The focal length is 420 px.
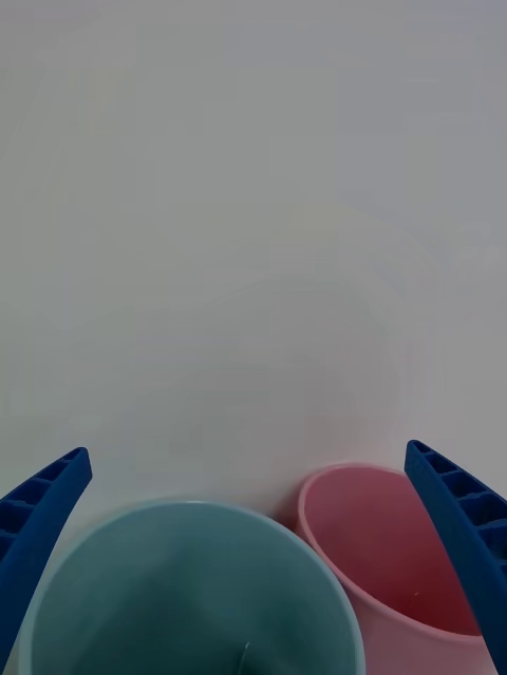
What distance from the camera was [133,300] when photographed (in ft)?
0.732

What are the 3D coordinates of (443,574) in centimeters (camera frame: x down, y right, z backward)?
(20.8, 16.9, -36.3)

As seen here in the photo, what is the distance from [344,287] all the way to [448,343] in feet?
0.485

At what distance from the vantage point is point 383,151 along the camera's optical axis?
0.266m

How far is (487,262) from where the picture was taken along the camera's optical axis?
36.0cm

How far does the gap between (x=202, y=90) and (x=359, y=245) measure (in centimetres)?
14.0

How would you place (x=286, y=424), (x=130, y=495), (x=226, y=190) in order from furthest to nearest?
(x=286, y=424)
(x=130, y=495)
(x=226, y=190)

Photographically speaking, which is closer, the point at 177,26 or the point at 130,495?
the point at 177,26

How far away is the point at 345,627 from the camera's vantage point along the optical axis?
22.1 centimetres

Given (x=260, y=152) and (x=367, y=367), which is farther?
(x=367, y=367)

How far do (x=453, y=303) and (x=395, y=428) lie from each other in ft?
0.411

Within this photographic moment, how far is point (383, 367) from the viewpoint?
1.132 ft

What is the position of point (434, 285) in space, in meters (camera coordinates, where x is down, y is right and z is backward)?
(-0.044, 0.149, -0.338)

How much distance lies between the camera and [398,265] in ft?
1.017

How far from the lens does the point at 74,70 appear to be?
0.575 ft

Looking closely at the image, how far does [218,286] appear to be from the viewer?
0.244m

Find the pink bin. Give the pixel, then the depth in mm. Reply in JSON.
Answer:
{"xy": [392, 560], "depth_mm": 392}

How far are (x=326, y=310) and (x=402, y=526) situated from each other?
0.746 feet
